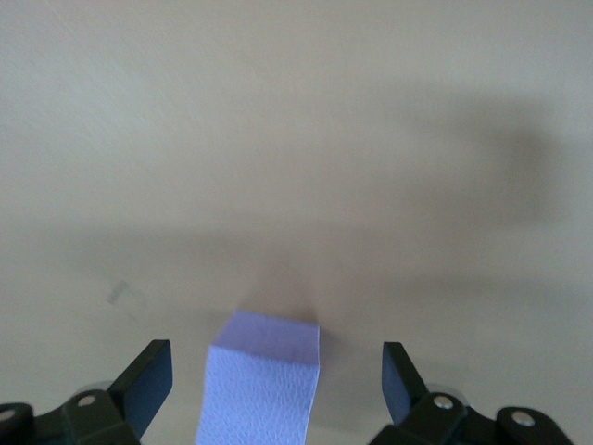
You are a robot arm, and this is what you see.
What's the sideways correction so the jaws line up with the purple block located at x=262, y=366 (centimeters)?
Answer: It's 0.8 centimetres left.
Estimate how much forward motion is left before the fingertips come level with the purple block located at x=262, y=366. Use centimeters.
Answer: 1.5 centimetres more.
